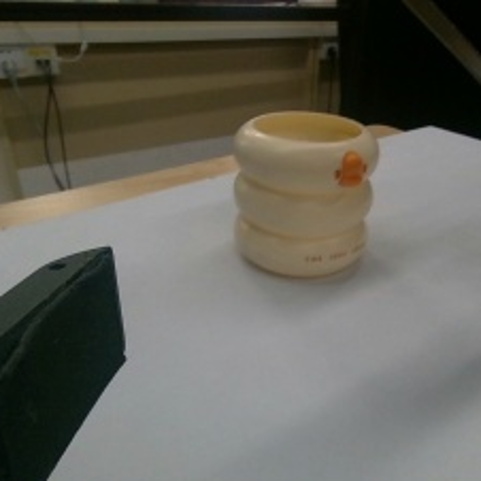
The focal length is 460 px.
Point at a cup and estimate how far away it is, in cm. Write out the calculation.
Location: (305, 194)
Endpoints: (235, 194), (371, 194)
Span in pixels = 371 - 235 = 136 px
Physical span: about 9.6 cm
Distance = focal length * physical span / span in pixels = 460 * 9.6 / 136 = 32.5 cm
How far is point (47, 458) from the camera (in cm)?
6.8
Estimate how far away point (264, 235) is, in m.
0.327
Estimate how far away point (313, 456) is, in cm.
21.6
